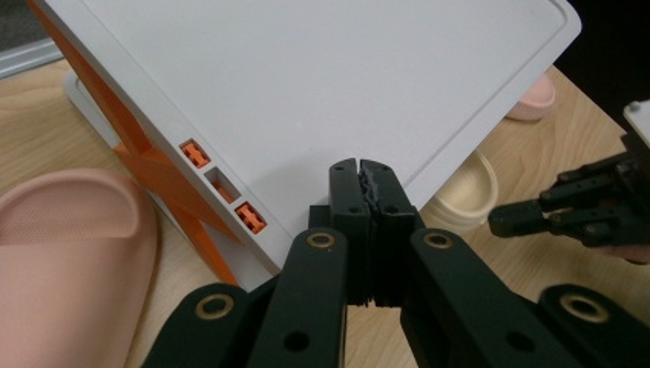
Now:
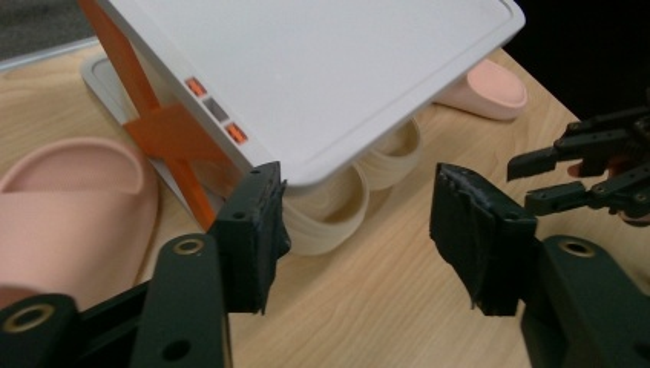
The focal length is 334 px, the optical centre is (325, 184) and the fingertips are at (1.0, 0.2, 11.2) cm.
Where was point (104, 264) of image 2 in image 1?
[97, 329]
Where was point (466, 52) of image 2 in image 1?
[520, 73]
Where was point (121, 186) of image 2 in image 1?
[114, 227]
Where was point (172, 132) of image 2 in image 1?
[168, 183]
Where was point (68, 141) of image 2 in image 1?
[51, 177]
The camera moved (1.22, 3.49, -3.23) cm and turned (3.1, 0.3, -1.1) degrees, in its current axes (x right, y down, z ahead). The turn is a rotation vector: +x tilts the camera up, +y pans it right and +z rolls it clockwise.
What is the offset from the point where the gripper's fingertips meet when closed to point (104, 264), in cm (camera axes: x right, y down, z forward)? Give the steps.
Same point in image 1: (97, 329)
Lens distortion: small
Without the rotation = (97, 329) rotated by (-3.1, -0.3, 1.1) degrees = (86, 347)
Shift in y = 347 - 264 = 83 px
Pixels from centre = 347 - 184 = 163 px
Depth = (focal length × move down - pixels from centre × move ahead) / shift = (334 × 3.49 - 163 × (-3.23)) / 83 = (1165.66 - (-526.49)) / 83 = 1692.15 / 83 = 20.4 cm
Right of the camera ≈ -13.6 cm
Down from the camera ≈ 5.0 cm
From the fingertips = (right, down, depth) - fingertips = (-13.6, 5.0, 20.4) - (1.0, 0.2, 11.2) = (-14.6, 4.8, 9.2) cm
Between the fingers? no
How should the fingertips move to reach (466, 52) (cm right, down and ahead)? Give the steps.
Same point in image 1: (520, 73)
Lens distortion: small
Without the rotation = (520, 73) rotated by (-3.1, -0.3, 1.1) degrees = (516, 97)
Shift in x = 516 - 466 = 50 px
Pixels from centre = 516 - 325 = 191 px
Depth = (focal length × move right - pixels from centre × move ahead) / shift = (334 × 1.22 - 191 × (-3.23)) / 50 = (407.48 - (-616.93)) / 50 = 1024.41 / 50 = 20.5 cm
Right of the camera = (x - centre x) × depth / focal length = (466 - 325) × 20.5 / 334 = 8.7 cm
Down from the camera = (y - centre y) × depth / focal length = (52 - 184) × 20.5 / 334 = -8.1 cm
From the fingertips = (right, down, depth) - fingertips = (8.7, -8.1, 20.5) - (1.0, 0.2, 11.2) = (7.7, -8.3, 9.3) cm
Between the fingers? no
